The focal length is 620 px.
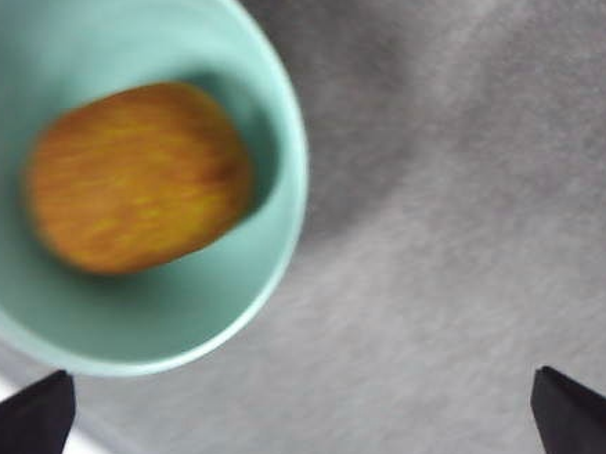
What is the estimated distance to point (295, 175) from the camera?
6.97 inches

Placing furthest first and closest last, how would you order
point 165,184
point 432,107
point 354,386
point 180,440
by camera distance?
point 180,440, point 354,386, point 432,107, point 165,184

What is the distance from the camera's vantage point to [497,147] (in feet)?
0.672

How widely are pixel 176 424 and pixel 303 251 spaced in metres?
0.090

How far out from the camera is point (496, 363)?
8.54 inches

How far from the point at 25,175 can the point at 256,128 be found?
0.082m

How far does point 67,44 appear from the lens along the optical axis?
8.11 inches

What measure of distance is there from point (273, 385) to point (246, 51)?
0.123 m

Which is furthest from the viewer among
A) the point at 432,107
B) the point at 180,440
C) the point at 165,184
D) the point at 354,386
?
the point at 180,440

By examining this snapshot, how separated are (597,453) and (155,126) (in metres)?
0.142

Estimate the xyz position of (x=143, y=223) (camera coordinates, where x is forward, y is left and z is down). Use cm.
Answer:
(19.0, 4.9, -0.1)

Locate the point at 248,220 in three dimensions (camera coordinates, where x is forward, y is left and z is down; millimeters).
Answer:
(219, 19, -2)

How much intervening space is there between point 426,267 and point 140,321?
0.099m

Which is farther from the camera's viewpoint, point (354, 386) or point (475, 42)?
point (354, 386)

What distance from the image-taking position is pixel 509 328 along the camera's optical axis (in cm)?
21.4

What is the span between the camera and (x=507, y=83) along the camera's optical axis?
0.660ft

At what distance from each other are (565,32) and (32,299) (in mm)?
190

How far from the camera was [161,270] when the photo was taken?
225mm

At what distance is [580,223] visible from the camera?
0.203 m

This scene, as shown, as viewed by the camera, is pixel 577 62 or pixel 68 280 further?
pixel 68 280

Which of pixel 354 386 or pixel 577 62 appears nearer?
pixel 577 62

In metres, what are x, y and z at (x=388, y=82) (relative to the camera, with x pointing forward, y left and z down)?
(0.209, -0.028, -0.048)

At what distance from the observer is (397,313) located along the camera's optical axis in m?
0.222
